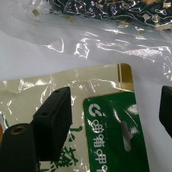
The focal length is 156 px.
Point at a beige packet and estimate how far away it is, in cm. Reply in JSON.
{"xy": [22, 104], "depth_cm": 14.9}
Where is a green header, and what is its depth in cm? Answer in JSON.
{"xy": [112, 136], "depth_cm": 12.8}
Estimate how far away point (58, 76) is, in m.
0.154
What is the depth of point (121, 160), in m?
0.123
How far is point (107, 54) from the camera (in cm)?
15.7
